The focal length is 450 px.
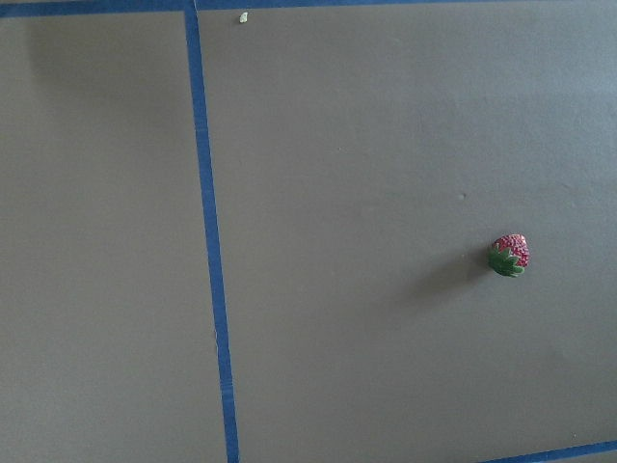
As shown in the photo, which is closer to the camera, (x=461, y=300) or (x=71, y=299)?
(x=71, y=299)

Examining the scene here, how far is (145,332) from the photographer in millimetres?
345

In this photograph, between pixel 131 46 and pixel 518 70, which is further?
pixel 518 70

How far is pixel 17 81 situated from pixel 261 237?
20.7 cm

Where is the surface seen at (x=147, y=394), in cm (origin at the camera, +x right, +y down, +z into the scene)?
(-12.6, 12.5, 34.9)

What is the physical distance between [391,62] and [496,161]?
0.386ft

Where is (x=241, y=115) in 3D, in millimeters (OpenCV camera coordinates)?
(-51, -90, 339)

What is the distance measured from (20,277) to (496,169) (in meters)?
0.38

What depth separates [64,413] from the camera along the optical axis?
13.49 inches

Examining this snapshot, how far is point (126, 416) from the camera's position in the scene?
0.35 meters

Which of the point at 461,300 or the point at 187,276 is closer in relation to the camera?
the point at 187,276

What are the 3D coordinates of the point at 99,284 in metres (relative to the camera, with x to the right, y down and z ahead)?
(-0.157, 0.038, 0.338)

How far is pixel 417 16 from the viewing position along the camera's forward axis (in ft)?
1.15

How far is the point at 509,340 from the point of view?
383 mm

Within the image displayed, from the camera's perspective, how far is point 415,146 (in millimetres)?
358

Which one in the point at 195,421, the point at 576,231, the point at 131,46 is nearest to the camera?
the point at 131,46

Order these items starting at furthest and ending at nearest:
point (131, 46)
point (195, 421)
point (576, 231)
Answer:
point (576, 231) → point (195, 421) → point (131, 46)

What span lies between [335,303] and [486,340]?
0.441 feet

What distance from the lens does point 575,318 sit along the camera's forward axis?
38.8cm

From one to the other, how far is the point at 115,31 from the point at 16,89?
0.266ft

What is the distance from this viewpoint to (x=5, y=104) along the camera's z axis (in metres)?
0.32

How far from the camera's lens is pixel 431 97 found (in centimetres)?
35.6

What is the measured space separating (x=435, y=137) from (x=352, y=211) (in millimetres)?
89
